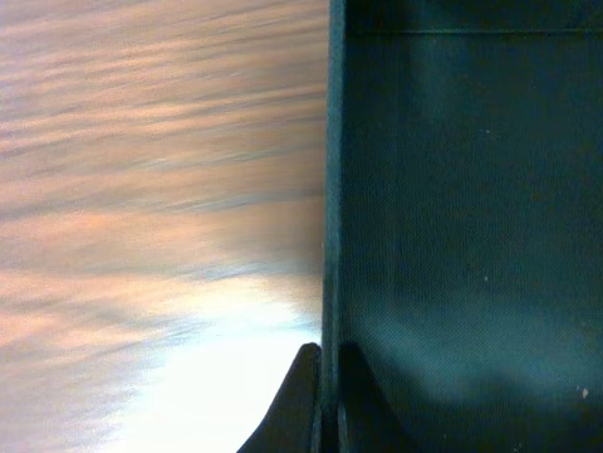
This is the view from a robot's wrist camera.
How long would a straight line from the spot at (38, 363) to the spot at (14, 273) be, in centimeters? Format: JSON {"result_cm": 3.7}
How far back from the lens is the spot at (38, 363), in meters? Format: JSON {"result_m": 0.165}
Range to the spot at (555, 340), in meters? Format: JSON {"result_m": 0.139}
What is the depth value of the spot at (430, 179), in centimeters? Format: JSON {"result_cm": 14.7}
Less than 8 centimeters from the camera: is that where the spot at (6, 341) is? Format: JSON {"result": false}
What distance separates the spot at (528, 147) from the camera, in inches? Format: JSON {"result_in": 5.6}
